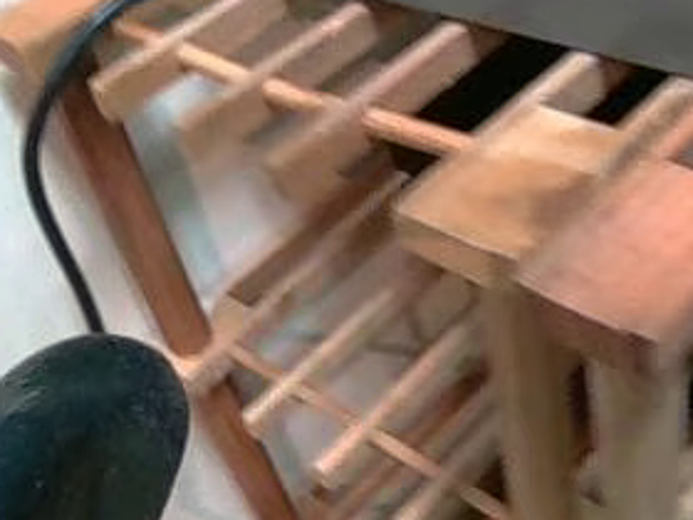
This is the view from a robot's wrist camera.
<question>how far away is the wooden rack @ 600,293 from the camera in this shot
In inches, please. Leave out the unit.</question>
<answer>9.3</answer>
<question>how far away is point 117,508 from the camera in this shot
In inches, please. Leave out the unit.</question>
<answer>3.3</answer>
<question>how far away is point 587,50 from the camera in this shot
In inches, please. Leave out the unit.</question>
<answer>12.0</answer>
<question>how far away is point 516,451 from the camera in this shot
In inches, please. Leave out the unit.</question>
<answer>12.5</answer>
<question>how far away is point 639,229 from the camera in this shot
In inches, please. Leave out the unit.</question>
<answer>9.7</answer>
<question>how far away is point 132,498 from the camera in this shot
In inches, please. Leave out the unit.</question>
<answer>3.5</answer>
